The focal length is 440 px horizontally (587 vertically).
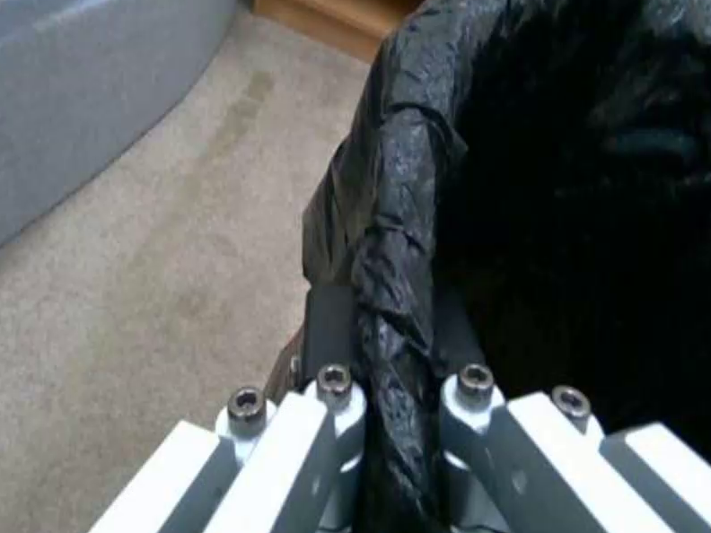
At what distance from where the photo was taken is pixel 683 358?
21.2 centimetres

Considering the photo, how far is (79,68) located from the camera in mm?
508

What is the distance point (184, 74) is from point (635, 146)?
0.706 m

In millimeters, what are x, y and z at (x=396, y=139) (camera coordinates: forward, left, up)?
(110, -10, 23)

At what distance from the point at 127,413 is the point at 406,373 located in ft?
1.371

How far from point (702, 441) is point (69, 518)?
44.6 cm

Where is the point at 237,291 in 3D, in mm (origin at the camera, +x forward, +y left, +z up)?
(553, 149, -24)

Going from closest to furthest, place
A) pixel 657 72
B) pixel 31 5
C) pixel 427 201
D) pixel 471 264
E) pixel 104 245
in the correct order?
pixel 427 201 < pixel 657 72 < pixel 471 264 < pixel 31 5 < pixel 104 245

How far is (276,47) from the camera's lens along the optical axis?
956 mm

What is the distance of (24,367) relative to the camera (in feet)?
1.374

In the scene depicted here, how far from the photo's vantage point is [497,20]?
13.4cm

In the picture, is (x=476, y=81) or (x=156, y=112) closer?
(x=476, y=81)

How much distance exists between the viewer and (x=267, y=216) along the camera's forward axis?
64.9cm

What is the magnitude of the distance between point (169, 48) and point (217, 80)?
15.6 cm

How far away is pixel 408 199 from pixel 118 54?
1.941 ft

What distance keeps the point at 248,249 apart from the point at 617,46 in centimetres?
50.1

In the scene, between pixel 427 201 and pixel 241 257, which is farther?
pixel 241 257

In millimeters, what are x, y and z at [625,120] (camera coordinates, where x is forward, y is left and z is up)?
(177, -106, 43)

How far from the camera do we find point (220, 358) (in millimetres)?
492

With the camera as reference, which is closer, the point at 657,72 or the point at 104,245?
the point at 657,72

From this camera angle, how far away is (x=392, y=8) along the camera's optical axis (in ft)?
3.563

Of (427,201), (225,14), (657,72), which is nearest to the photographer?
(427,201)

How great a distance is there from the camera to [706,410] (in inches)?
8.19
